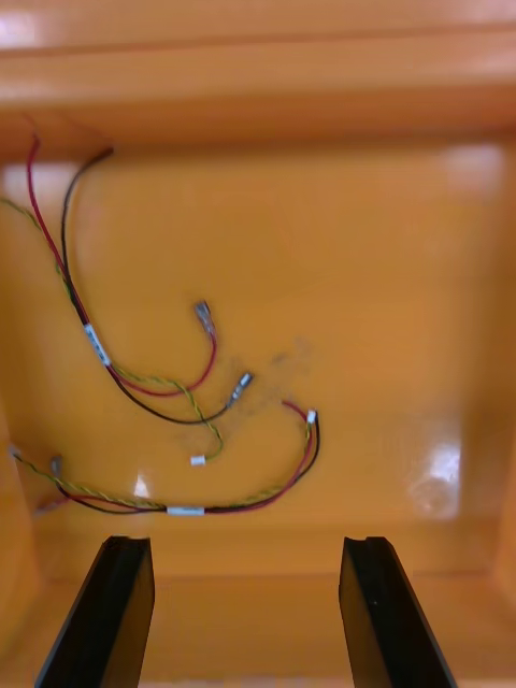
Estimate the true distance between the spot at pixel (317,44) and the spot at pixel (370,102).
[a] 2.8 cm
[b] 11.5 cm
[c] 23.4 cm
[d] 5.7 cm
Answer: a
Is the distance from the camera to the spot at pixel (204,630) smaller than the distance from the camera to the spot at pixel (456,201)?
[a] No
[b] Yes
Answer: a
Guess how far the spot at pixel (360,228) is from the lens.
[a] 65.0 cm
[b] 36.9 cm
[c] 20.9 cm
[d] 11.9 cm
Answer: c
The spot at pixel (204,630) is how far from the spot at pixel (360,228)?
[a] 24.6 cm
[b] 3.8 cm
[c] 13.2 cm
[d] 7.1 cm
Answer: a
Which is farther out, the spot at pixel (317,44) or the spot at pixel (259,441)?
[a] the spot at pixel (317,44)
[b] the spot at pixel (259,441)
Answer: b
